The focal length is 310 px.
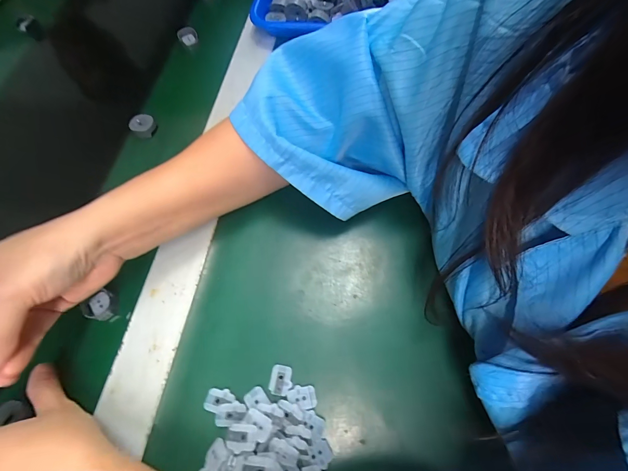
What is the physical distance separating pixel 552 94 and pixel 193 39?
46.0 cm

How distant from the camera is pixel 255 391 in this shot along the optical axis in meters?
0.241

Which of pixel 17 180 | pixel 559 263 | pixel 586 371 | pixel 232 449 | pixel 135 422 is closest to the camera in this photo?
pixel 586 371

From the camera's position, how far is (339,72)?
0.746 ft

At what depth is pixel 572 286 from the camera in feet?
0.551

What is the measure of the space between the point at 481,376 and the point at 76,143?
0.546m

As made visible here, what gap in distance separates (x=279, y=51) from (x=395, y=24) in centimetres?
9.7

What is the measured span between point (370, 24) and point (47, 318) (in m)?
0.317

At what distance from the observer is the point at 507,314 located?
0.635 ft

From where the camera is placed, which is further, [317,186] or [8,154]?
[8,154]

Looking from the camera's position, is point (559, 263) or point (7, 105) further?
point (7, 105)

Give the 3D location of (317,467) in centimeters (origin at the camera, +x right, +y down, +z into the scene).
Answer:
(0.2, 16.4, 21.8)

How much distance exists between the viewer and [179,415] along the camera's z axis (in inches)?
9.66

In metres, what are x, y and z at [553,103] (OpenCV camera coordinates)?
(0.111, -0.061, 0.144)

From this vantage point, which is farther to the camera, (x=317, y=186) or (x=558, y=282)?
(x=317, y=186)

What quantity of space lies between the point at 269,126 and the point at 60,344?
0.838ft

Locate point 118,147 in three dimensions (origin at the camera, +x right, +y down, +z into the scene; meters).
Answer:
(-0.299, -0.134, 0.472)

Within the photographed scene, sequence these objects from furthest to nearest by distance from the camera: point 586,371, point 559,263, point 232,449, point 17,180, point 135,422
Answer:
point 17,180
point 135,422
point 232,449
point 559,263
point 586,371

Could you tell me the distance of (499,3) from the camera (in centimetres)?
15.3

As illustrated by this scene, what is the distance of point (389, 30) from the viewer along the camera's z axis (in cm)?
21.4

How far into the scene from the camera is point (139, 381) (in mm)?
251

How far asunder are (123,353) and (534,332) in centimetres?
30.4

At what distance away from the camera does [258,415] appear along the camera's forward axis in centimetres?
22.7
